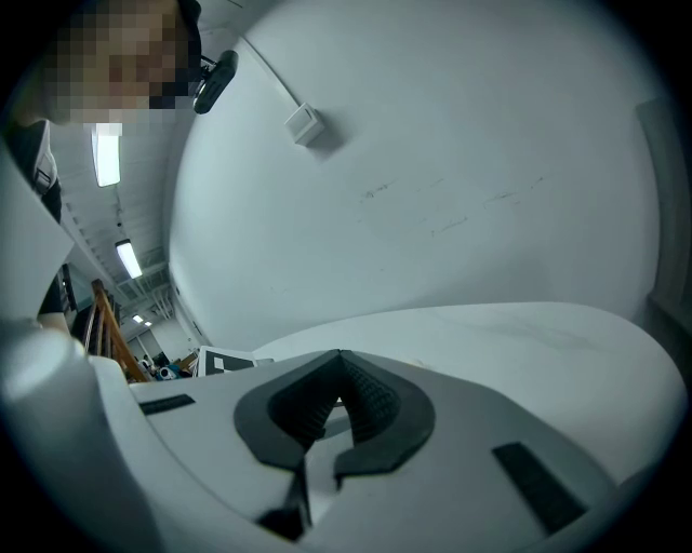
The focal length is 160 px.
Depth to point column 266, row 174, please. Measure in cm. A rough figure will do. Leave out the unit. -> 49
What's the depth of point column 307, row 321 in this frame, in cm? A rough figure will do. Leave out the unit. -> 67
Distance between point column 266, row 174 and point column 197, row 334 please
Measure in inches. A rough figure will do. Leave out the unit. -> 178
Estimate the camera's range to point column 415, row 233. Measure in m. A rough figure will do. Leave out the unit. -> 0.38
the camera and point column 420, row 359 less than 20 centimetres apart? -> No
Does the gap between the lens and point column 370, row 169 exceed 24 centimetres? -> Yes
